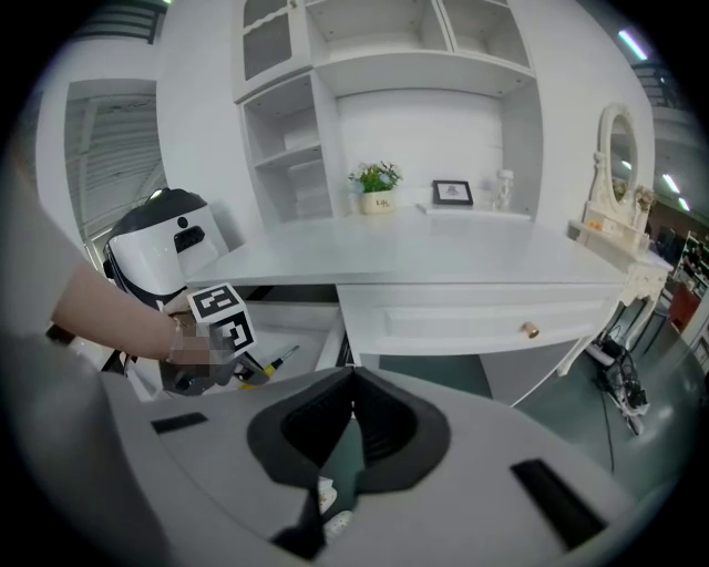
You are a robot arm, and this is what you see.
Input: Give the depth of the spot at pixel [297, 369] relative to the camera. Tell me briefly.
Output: 0.316 m or so.
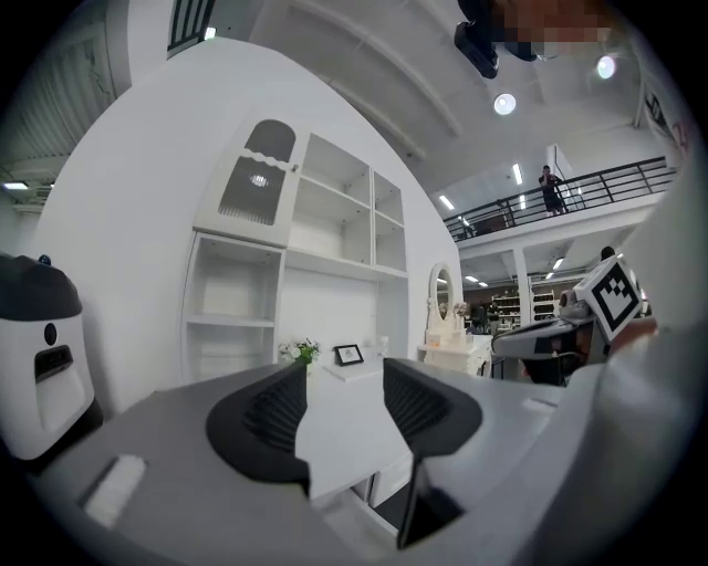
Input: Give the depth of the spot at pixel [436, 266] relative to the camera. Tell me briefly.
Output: 1.623 m or so.
